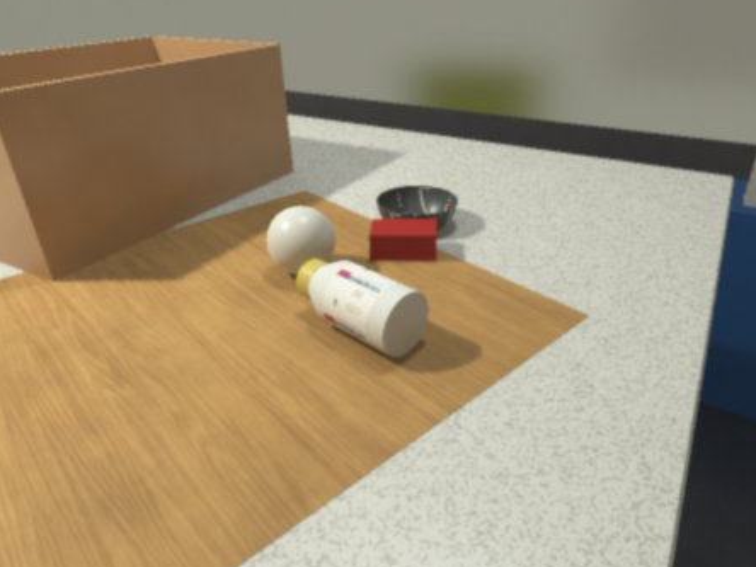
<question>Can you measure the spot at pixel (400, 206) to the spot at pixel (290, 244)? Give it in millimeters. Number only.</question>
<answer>177</answer>
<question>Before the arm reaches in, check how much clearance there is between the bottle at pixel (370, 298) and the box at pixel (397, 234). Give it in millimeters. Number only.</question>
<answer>67</answer>
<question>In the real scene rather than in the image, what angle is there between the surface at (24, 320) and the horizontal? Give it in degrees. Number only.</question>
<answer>0</answer>
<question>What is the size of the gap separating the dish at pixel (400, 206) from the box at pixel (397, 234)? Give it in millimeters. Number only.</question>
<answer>5</answer>
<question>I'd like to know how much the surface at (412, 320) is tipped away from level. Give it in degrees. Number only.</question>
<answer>90</answer>
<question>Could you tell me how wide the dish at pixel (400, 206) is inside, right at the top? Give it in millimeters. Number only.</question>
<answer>79</answer>
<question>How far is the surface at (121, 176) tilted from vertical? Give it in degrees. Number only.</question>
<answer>0</answer>
